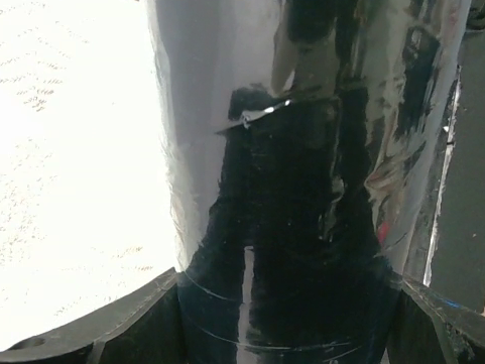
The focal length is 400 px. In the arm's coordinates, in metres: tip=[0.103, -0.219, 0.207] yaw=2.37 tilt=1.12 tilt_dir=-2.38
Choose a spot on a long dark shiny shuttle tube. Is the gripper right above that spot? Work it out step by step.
Long dark shiny shuttle tube: at (301, 158)
Spot straight below the gripper: (289, 270)
Error right in the picture ≈ -0.002 m
Error up in the picture ≈ 0.012 m
Picture right, in the arm's axes = (cos(yaw), sin(yaw)) = (cos(2.37), sin(2.37)) = (-0.717, 0.697)
Picture up, in the arm's axes = (-sin(yaw), cos(yaw)) = (-0.697, -0.717)
Move = error right * picture right + error up * picture up = -0.002 * (-0.717, 0.697) + 0.012 * (-0.697, -0.717) = (-0.007, -0.010) m
Target = tip + move = (0.103, -0.219) + (-0.007, -0.010) = (0.096, -0.229) m
Length of the move = sqrt((-0.007)^2 + (-0.010)^2) = 0.012 m
Lined up (within 0.02 m)? 0.012 < 0.02, so yes
